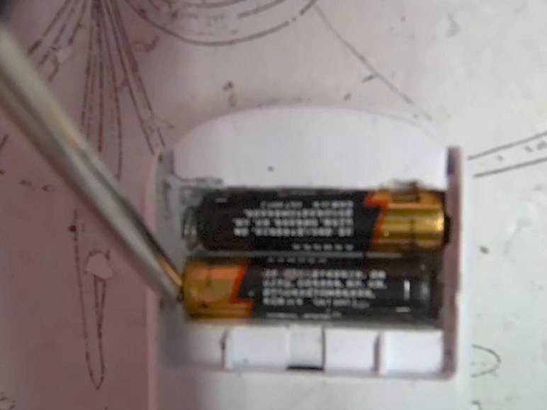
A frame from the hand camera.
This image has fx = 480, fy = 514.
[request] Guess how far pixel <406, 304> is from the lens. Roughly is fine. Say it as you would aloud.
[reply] Eight centimetres
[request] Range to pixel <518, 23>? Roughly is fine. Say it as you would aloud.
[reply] Nine centimetres
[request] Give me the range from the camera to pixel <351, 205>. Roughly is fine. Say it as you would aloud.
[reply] Eight centimetres
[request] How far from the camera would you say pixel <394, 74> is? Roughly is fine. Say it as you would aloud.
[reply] Nine centimetres
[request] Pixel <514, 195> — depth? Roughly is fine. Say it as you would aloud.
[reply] Nine centimetres
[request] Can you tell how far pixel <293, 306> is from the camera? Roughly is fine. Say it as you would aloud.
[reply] Eight centimetres
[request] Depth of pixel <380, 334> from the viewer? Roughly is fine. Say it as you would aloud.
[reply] Eight centimetres
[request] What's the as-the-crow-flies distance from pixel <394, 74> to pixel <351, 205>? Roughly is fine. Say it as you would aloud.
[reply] Three centimetres
